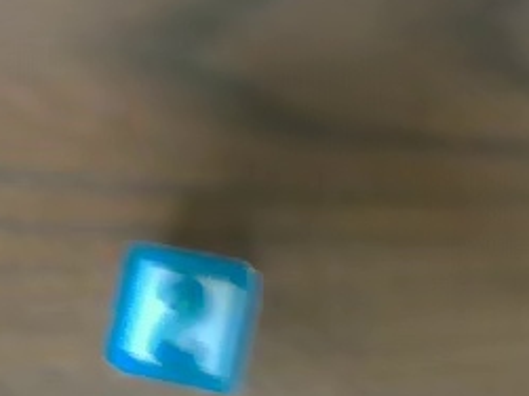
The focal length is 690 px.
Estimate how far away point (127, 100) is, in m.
0.193
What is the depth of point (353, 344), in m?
0.188
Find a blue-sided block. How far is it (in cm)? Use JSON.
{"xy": [186, 304], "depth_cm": 15.5}
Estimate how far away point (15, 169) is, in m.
0.191
